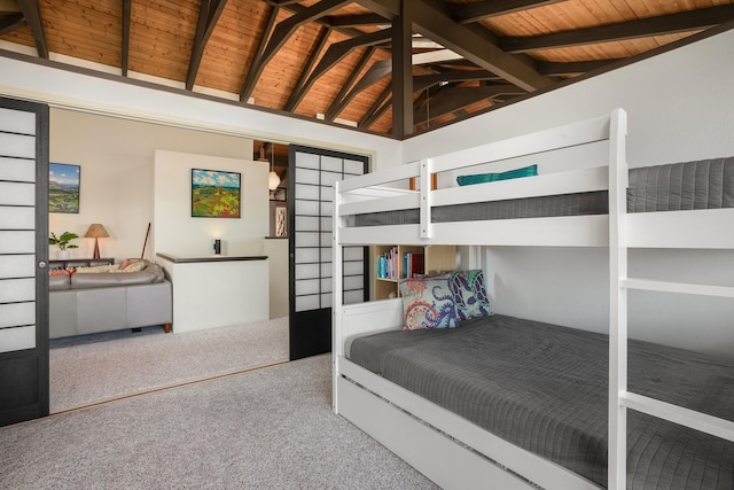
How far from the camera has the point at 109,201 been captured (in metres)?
6.55

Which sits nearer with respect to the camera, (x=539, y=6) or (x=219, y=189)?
(x=539, y=6)

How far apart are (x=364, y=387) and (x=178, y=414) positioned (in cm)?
118

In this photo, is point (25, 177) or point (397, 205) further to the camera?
point (25, 177)

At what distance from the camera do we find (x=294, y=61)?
221 inches

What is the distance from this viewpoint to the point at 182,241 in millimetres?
5992

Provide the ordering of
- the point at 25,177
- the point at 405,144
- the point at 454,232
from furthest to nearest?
1. the point at 405,144
2. the point at 25,177
3. the point at 454,232

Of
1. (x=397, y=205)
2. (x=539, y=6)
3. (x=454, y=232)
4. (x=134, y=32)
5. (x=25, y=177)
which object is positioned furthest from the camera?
(x=134, y=32)

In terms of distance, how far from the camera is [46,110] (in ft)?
7.54

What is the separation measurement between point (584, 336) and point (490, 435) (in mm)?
1122

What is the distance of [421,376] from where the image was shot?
1.69 meters

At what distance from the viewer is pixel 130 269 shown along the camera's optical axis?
16.3ft

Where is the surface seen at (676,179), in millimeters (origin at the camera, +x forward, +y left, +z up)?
(979, -812, 172)

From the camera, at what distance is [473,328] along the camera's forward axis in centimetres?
234

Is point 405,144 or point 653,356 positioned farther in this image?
point 405,144

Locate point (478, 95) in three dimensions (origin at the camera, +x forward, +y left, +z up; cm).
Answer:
(595, -178, 238)

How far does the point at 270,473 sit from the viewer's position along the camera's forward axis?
170cm

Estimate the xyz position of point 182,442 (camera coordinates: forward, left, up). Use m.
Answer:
(1.96, 0.97, -1.04)

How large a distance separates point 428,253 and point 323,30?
3.64 metres

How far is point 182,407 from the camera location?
238 centimetres

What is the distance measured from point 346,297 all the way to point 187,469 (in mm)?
2204

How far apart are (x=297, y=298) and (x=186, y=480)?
1864 millimetres

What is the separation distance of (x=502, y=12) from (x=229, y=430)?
3.76 metres
